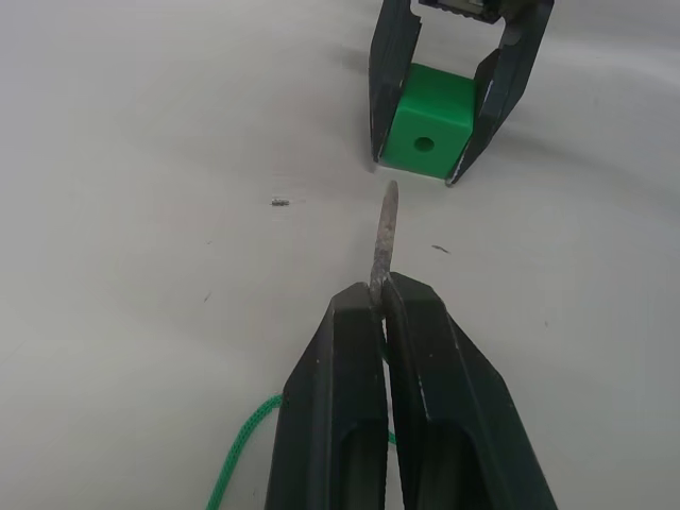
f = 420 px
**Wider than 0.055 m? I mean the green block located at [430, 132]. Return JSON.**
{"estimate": false}

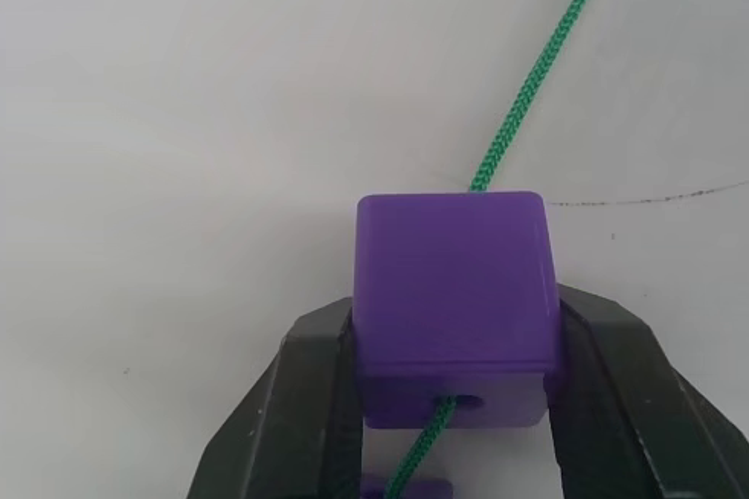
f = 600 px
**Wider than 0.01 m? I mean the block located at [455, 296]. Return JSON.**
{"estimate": true}

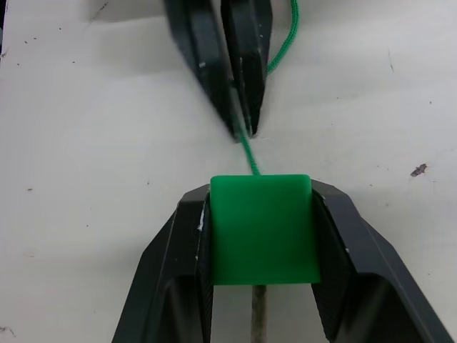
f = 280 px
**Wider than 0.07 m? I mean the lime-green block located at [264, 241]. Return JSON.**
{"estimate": false}

